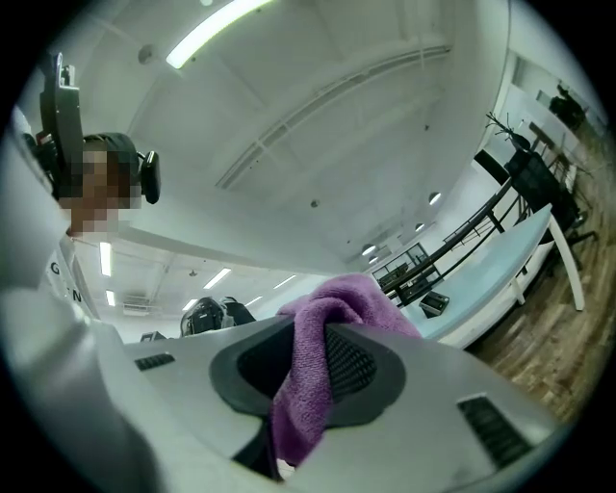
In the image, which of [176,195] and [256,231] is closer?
[176,195]

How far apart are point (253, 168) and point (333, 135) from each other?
1648 millimetres

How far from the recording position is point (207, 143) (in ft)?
5.317

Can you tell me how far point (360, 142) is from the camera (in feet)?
8.862

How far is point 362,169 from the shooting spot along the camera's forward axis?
10.852 ft

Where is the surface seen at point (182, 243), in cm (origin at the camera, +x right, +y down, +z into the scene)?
(-137.1, 0.4, 129.1)

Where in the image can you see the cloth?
[313, 372]

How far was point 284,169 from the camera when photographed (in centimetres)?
265.5

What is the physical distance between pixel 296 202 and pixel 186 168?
93.37 inches

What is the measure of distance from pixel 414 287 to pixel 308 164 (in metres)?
7.869

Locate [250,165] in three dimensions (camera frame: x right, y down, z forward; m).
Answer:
(-0.932, -1.253, 2.095)

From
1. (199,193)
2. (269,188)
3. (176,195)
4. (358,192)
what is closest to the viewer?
(176,195)

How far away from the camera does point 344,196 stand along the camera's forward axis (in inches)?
151.24

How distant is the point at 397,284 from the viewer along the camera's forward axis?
129.3cm

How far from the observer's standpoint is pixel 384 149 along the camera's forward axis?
2986 millimetres

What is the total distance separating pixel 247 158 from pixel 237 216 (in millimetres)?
946

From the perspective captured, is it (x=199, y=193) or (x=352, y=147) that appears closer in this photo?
(x=199, y=193)

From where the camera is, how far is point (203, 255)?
5.189 feet
